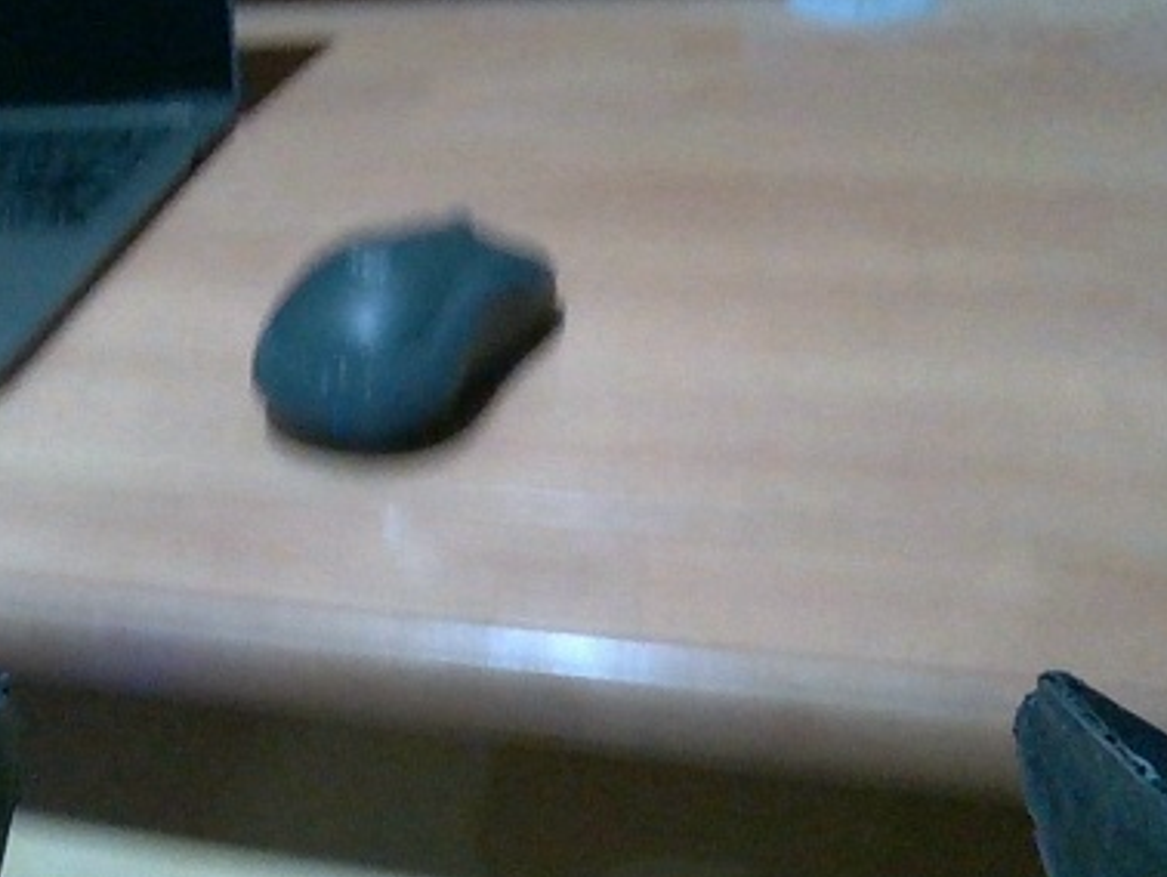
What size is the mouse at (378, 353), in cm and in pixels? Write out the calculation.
True size ≈ 7.5 cm
Edges: (296, 441), (493, 232)
Size in the image = √((493 − 296)² + (441 − 232)²) = 287 px
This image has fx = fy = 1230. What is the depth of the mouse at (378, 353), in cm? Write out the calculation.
Depth = focal length × true size / size in the image = 1230 × 7.5 / 287 = 32.1 cm
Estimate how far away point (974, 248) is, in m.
0.369
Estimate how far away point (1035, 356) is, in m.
0.317
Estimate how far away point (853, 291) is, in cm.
35.2
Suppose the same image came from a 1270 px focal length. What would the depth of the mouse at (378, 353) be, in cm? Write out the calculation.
Depth = focal length × true size / size in the image = 1270 × 7.5 / 287 = 33.2 cm
